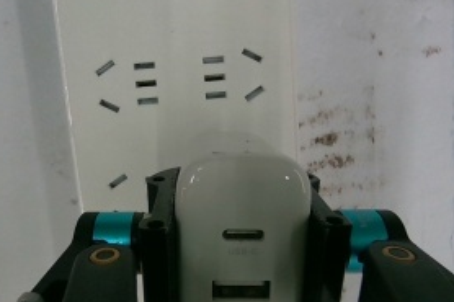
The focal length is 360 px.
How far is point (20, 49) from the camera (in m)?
0.155
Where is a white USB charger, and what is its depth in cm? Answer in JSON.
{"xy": [239, 266], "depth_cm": 8.4}
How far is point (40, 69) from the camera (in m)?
0.157
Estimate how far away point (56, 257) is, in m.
0.169
